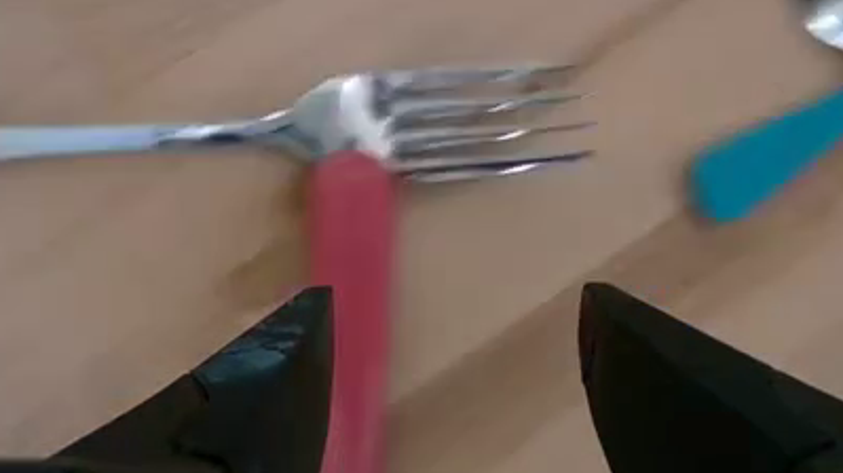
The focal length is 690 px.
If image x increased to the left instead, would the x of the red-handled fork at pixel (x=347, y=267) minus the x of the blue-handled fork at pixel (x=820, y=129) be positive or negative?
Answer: positive
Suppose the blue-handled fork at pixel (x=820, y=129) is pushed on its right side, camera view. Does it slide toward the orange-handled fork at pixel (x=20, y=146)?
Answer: yes
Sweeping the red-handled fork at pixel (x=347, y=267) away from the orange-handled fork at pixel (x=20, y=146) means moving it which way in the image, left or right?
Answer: right
